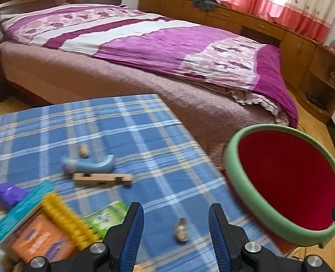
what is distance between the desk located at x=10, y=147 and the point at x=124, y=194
I'd say 8.4 inches.

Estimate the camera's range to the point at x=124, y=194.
About 9.8 inches.

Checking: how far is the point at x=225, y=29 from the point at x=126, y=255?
It's about 123.8 inches.

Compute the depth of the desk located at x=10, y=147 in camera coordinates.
About 10.7 inches from the camera.

